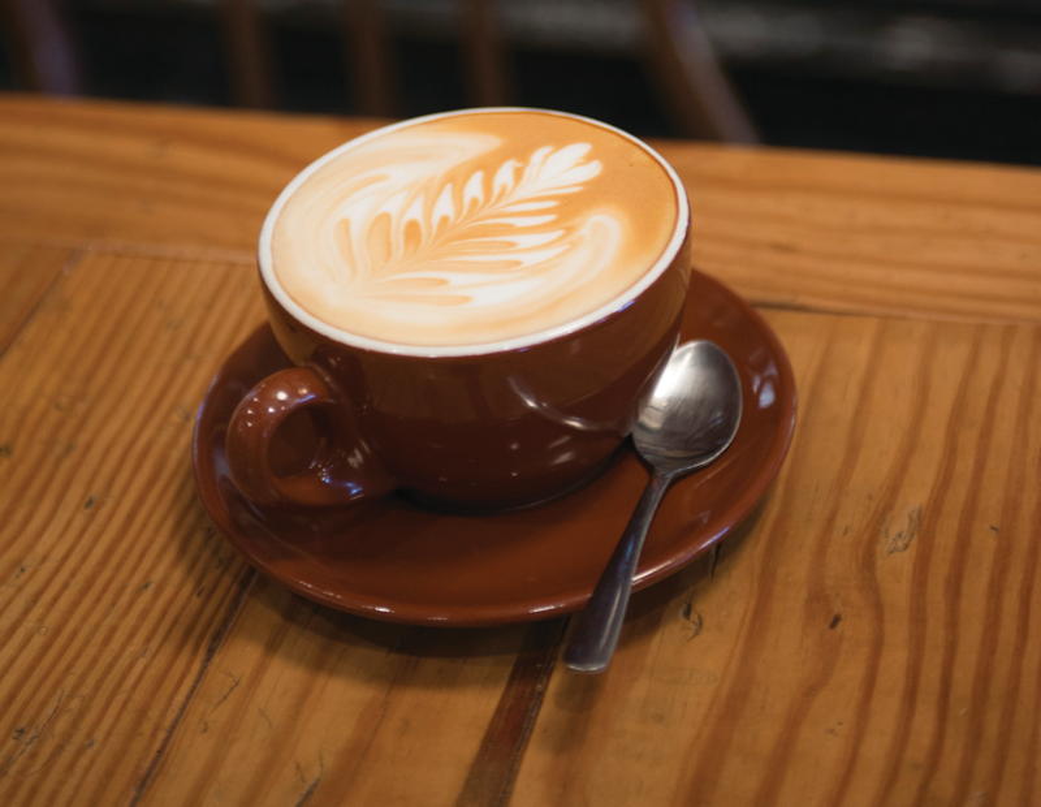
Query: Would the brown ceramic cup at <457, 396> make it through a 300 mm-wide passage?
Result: yes
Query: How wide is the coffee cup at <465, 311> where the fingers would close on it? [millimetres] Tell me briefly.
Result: 100 mm wide.
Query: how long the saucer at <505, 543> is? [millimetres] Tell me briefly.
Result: Around 137 mm, longest side.
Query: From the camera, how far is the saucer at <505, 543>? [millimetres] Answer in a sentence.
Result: It's 438 mm away.
